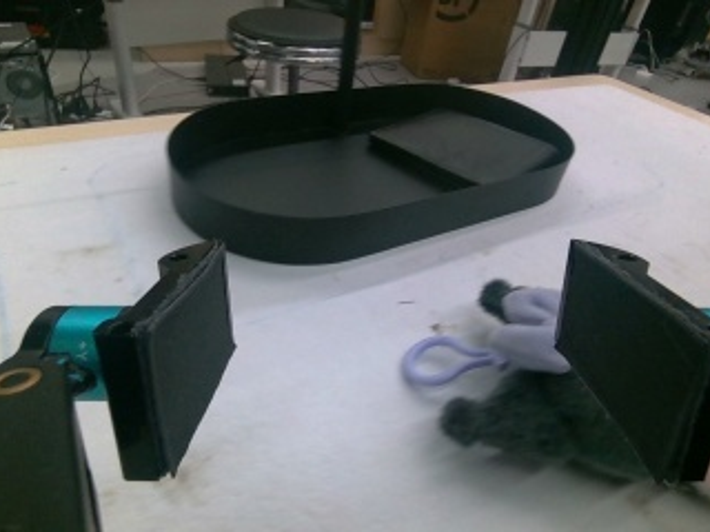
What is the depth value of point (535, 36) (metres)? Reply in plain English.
The camera's distance to point (535, 36) comes out to 1.9 m.
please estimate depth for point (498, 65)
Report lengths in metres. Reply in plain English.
The distance between the lens and point (498, 65) is 2.5 m.
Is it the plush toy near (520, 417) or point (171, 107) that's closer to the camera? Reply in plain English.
Between point (171, 107) and the plush toy near (520, 417), the nearer to the camera turns out to be the plush toy near (520, 417).
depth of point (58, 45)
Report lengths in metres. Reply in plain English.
From the viewpoint of this photo, point (58, 45) is 2.0 m away.
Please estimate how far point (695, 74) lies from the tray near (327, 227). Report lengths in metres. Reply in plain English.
The Euclidean distance from point (695, 74) to the tray near (327, 227) measures 4.1 m.
